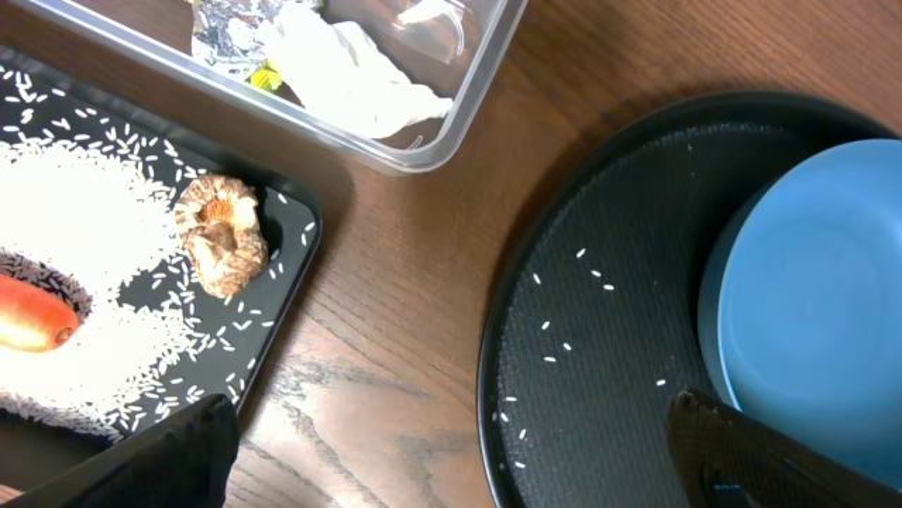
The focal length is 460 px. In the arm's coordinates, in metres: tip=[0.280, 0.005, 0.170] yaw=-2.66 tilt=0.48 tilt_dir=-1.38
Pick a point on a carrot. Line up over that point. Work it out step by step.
Carrot: at (38, 322)
Going straight down, the gripper lands at: (408, 311)
Offset right in the image ≈ -0.188 m
Offset up in the image ≈ -0.002 m
Image right, in the arm's axes = (cos(yaw), sin(yaw)) = (cos(-2.66), sin(-2.66)) = (-0.886, -0.463)
Image up, in the arm's axes = (-sin(yaw), cos(yaw)) = (0.463, -0.886)
Move = offset right × image right + offset up × image up = -0.188 × (-0.886, -0.463) + (-0.002) × (0.463, -0.886) = (0.166, 0.089) m
New position = tip + move = (0.280, 0.005) + (0.166, 0.089) = (0.446, 0.094) m
Length of the move = √(0.166² + 0.089²) = 0.188 m
Lined up before moving (within 0.02 m)? 0.188 ≥ 0.02, so no
